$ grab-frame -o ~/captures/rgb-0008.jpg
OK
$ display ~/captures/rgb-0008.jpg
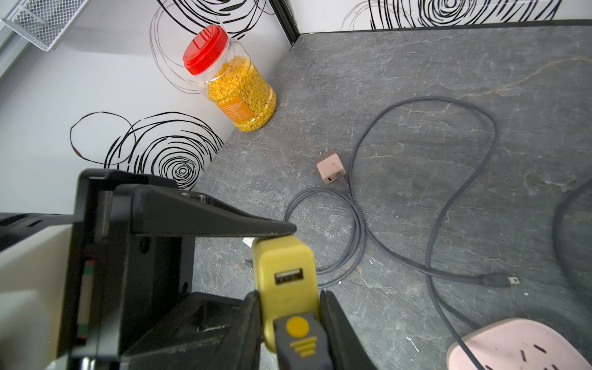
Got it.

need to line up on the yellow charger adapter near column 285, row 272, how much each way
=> 0.2 cm left / 1.8 cm up
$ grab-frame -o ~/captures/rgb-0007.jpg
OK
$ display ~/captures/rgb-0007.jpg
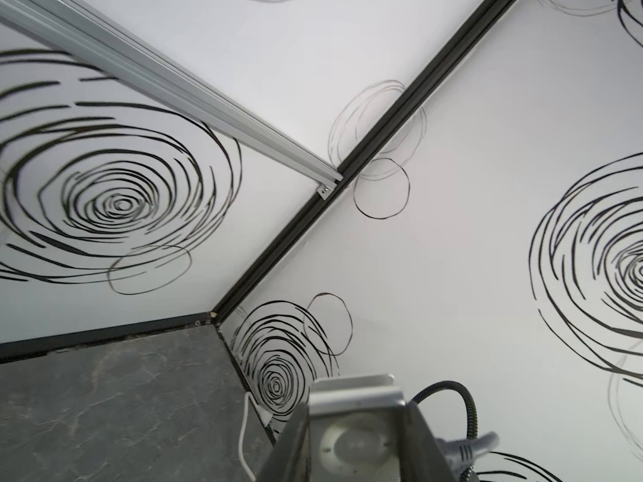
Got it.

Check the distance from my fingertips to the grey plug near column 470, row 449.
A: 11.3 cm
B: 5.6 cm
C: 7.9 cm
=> B: 5.6 cm
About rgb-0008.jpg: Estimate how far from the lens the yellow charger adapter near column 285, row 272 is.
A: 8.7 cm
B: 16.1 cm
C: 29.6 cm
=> A: 8.7 cm
